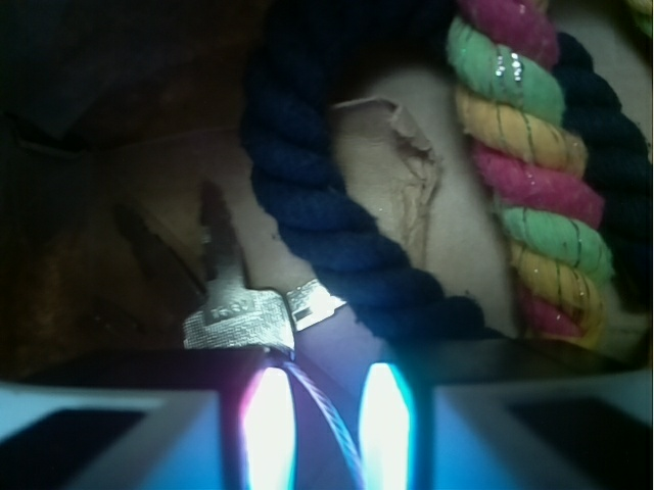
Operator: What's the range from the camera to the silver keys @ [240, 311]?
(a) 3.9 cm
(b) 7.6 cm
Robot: b
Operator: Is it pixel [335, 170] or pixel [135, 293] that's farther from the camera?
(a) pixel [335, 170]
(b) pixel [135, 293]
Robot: b
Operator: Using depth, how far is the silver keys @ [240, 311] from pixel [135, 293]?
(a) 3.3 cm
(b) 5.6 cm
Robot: a
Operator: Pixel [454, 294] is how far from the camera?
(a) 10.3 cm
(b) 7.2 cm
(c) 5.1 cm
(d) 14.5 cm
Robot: b
